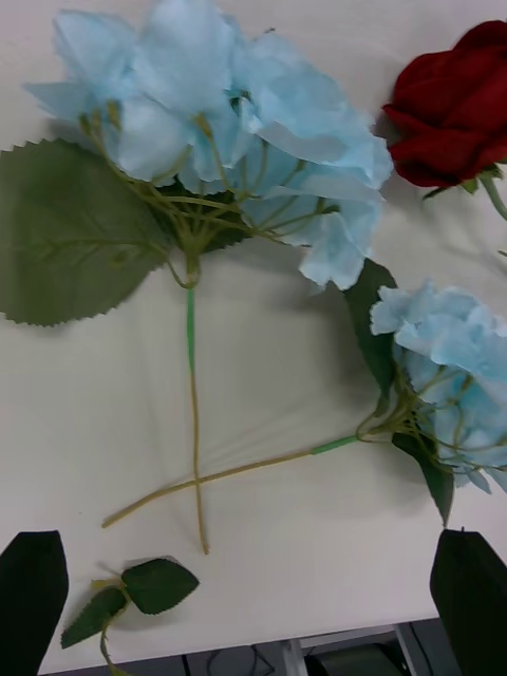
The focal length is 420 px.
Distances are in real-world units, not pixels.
Can you estimate how far point (326, 320) is from point (325, 510)? Reply in plain English.
152 mm or so.
Estimate how far from the lens point (95, 631) is. Reply in plain English.
265 mm or so.
Give the depth of point (325, 510) relative to the camera. Reply in plain English.
Roughly 318 mm from the viewpoint.
Please tell me the depth of point (293, 130) as seen from the camera. Reply in plain English.
I'd estimate 160 mm.
Tell me how far into the scene point (74, 537) sits, measured from the camera. Reply in plain English.
About 264 mm.
farther from camera: point (468, 463) or point (442, 274)? Reply in plain English.
That would be point (442, 274).
Depth to point (326, 320), please. Reply in plain English.
Looks like 273 mm.
